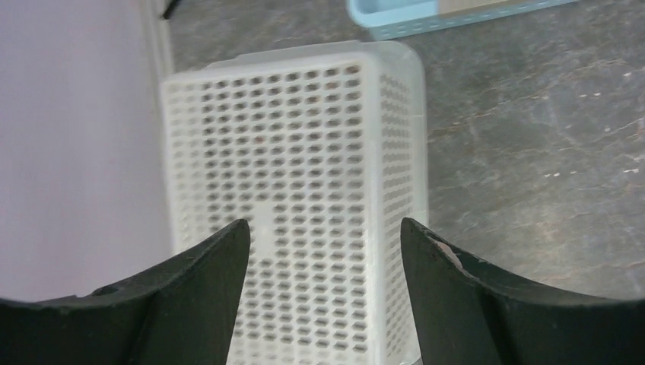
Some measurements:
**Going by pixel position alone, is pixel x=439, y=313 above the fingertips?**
No.

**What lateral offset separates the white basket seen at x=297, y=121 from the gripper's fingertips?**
Left by 21 mm.

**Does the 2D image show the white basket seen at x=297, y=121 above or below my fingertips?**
Above.

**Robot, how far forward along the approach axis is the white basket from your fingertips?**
122 mm.

